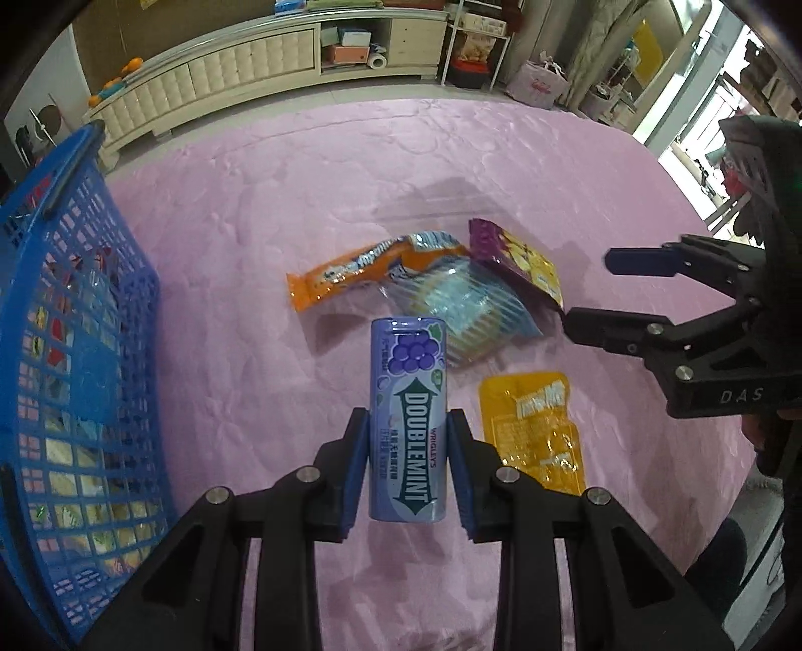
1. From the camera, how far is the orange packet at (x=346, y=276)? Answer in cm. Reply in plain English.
The camera is separated from the orange packet at (x=346, y=276) by 16.1 cm.
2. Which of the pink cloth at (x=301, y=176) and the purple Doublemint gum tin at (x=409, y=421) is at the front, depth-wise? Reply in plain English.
Weighing the pink cloth at (x=301, y=176) against the purple Doublemint gum tin at (x=409, y=421) for camera distance, the nearer is the purple Doublemint gum tin.
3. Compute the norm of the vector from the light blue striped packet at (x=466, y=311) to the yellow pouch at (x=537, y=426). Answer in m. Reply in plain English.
Between the light blue striped packet at (x=466, y=311) and the yellow pouch at (x=537, y=426), the distance is 0.077 m.
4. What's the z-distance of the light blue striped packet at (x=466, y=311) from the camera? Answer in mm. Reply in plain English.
Seen from the camera, the light blue striped packet at (x=466, y=311) lies at a depth of 160 mm.
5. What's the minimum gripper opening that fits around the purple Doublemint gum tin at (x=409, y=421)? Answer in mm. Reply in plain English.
Measured across, the purple Doublemint gum tin at (x=409, y=421) comes to 26 mm.
